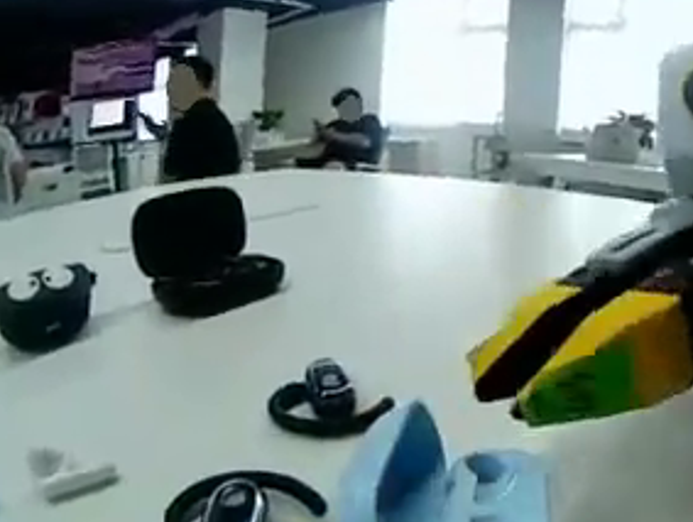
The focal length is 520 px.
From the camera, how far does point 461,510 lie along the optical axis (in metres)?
0.090

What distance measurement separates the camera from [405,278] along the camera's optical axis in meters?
0.363

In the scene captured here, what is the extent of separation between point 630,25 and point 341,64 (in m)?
3.344

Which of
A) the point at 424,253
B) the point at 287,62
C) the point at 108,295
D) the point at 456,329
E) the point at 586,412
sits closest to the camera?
the point at 586,412

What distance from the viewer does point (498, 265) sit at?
1.277ft

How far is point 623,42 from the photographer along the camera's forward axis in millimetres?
3805

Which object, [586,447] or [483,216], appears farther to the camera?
[483,216]

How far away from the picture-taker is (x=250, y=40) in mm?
6143

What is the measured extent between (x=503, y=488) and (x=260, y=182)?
94.9 cm

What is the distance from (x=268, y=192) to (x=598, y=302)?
750 millimetres

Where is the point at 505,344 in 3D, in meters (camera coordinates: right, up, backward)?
(0.046, -0.024, -0.143)

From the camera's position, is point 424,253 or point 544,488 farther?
point 424,253

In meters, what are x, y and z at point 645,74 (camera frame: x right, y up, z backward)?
(2.449, 1.687, -3.711)

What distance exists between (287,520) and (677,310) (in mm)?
125

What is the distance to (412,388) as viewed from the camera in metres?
0.212

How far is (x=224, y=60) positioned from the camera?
19.533 ft

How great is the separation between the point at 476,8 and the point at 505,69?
2.687 ft

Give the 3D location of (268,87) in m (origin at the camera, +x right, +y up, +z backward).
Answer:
(-1.159, 2.335, -6.754)

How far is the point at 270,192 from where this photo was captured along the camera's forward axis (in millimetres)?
838

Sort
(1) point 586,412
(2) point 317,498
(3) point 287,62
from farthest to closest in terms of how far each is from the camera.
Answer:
(3) point 287,62
(2) point 317,498
(1) point 586,412

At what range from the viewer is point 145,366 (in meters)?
0.244

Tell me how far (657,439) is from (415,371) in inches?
4.31

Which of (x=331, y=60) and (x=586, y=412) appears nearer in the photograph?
(x=586, y=412)
